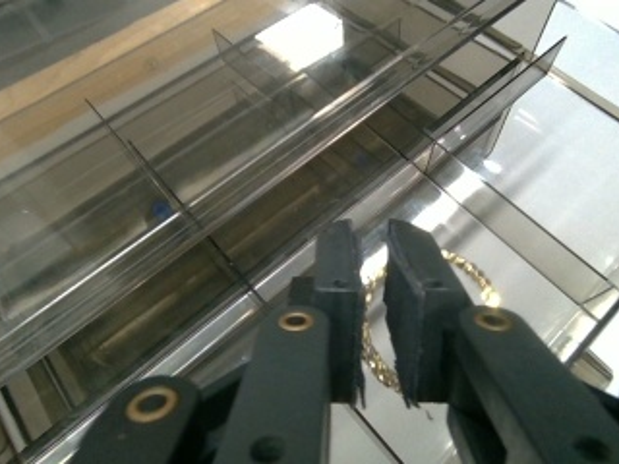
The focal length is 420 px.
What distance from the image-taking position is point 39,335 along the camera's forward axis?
96 millimetres

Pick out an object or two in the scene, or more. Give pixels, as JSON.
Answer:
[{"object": "gold bracelet", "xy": [467, 277]}]

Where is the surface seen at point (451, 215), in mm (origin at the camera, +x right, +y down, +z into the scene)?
(75, -9, 218)

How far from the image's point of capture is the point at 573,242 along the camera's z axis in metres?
0.204

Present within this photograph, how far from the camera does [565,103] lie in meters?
0.248

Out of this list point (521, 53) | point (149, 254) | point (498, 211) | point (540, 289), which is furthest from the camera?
point (498, 211)

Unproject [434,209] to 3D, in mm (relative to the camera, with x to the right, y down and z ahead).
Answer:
(66, -12, 221)

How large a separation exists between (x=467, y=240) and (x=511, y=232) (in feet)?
0.077

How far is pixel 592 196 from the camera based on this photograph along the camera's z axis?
21.6 centimetres

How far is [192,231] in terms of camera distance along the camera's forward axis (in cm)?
10.7

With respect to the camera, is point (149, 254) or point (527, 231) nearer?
point (149, 254)

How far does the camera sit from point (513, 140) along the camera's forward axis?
0.238m

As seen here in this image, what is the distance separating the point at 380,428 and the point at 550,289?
0.104 m

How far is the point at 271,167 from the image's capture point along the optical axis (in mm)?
114

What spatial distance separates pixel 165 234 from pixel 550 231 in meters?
0.189

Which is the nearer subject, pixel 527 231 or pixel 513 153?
pixel 527 231

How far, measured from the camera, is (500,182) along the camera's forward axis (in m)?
0.225
